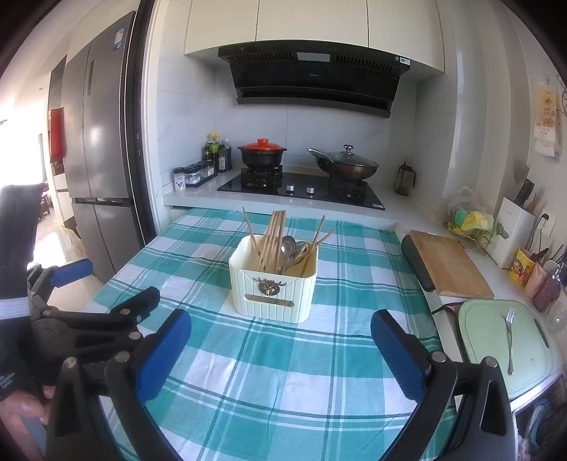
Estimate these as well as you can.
Between the cream ribbed utensil box at (273,289) and the wok at (346,165), how far is it? A rough figure will do.

704 mm

In this picture, how far from the camera is the teal plaid tablecloth at (269,376)? A rough figure will do.

327 mm

Has the spot at (373,157) got more than 490 mm of space between it and the camera?

yes

Give me the range from the camera to the wooden cutting board at (448,264). A rough figure will do.

489 mm

Distance of the red-lidded pot at (262,152) from the lens? A rough figure will do.

969 mm

The cream ribbed utensil box at (273,289) and the spot at (169,231): which is further from the camera?

the spot at (169,231)

how far away is the wok at (346,165) from the camera in this shot
A rough figure will do.

864 mm

How far does the camera sit from the spot at (388,324)? A rough figure will do.

101 mm

